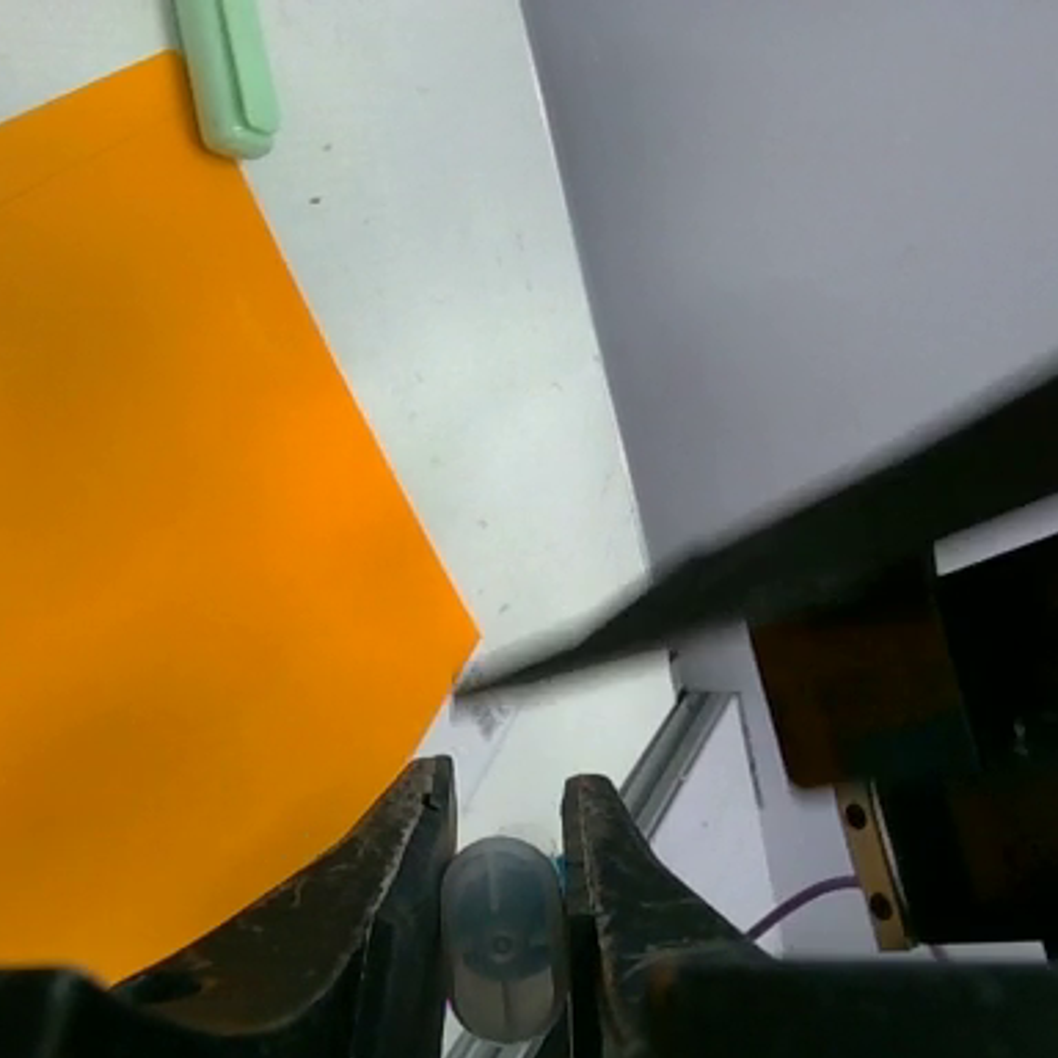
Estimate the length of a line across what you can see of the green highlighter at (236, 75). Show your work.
Real size ~ 2.3 cm
Edges: (192, 83), (270, 69)
Size in pixels = sqrt((270 - 192)**2 + (83 - 69)**2) = 79 px
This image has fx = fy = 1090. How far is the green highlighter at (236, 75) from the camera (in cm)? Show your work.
Distance = focal length * real size / size in pixels = 1090 * 2.3 / 79 = 31.7 cm
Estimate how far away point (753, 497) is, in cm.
62.2
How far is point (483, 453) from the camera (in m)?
0.442
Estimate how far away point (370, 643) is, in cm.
36.3
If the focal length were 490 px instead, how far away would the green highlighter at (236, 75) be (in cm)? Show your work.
Distance = focal length * real size / size in pixels = 490 * 2.3 / 79 = 14.3 cm
